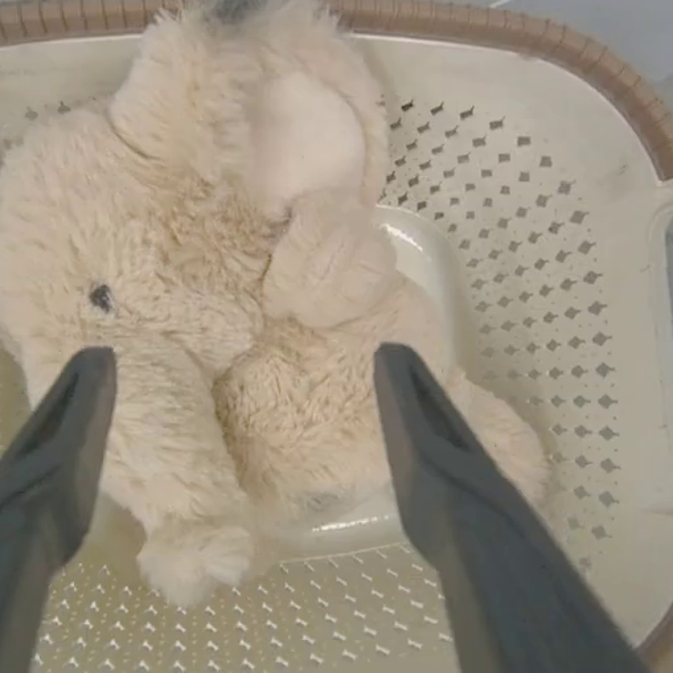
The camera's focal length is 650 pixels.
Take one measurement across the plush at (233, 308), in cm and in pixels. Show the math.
Physical size ≈ 17.7 cm
Edge pixels: (128, 71), (326, 514)
Size in the image = √((326 − 128)² + (514 − 71)²) = 485 px
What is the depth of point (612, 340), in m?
0.260
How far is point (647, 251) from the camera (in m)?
0.240
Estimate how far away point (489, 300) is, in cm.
34.4
